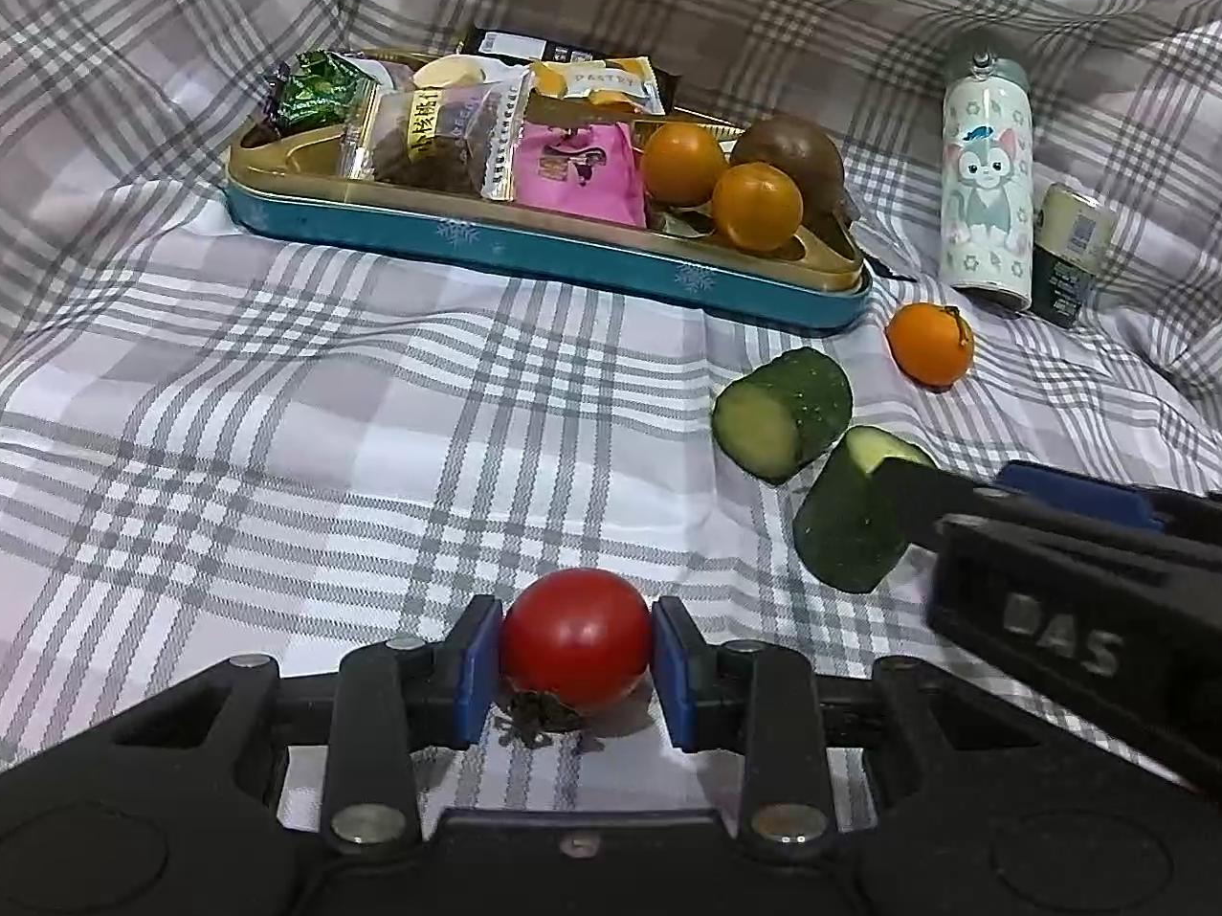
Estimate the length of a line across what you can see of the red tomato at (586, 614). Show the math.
Physical span ≈ 2.9 cm
Edge pixels: (555, 699), (603, 569)
Apparent span = sqrt((603 - 555)^2 + (699 - 569)^2) = 139 px
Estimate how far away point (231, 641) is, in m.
0.151
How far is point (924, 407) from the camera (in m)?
0.292
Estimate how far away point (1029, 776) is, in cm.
5.9
